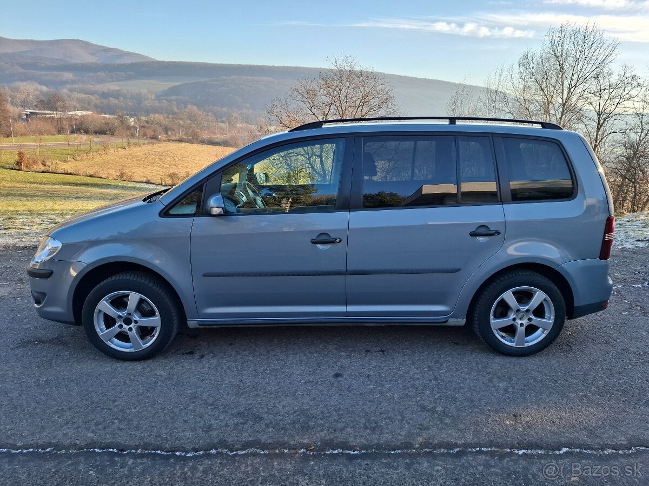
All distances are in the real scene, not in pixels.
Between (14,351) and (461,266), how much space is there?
11.9 feet

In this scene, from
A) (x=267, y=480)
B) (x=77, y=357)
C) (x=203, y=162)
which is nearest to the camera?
(x=267, y=480)

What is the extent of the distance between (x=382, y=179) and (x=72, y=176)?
4425 cm

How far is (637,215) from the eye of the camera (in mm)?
13250

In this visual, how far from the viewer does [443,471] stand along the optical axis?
2533 mm

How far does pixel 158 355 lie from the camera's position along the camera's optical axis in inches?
154

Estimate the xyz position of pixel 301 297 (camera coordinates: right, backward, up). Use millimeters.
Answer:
(-176, -3768, -420)

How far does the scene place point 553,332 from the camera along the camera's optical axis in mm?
3812

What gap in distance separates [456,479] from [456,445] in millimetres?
296

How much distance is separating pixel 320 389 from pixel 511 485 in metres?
1.35

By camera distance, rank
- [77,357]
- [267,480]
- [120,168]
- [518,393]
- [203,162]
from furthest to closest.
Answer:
[203,162], [120,168], [77,357], [518,393], [267,480]

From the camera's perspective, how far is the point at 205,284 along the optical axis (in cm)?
375

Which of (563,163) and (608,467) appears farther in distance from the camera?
(563,163)

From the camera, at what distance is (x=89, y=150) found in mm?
66812

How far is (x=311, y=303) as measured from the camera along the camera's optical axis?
3.79m

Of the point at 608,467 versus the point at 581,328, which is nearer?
the point at 608,467

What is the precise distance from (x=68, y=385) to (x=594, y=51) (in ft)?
143

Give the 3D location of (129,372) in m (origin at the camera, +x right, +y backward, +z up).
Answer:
(-1.44, -3.64, -0.96)

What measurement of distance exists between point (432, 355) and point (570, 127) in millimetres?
36849

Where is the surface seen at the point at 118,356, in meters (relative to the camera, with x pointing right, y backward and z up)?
(-1.59, -3.80, -0.87)

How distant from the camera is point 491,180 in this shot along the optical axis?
373 centimetres

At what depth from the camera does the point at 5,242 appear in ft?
26.5
